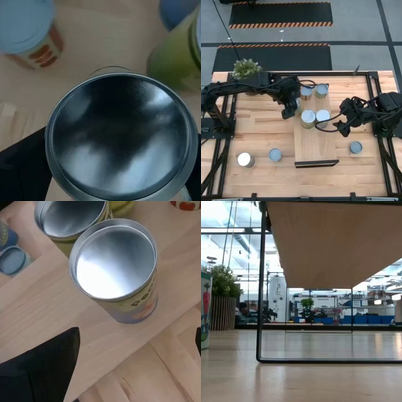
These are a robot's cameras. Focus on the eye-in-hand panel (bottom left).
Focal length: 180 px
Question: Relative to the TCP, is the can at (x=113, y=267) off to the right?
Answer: no

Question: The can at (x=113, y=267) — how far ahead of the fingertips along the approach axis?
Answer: 3.9 cm in the pointing direction.

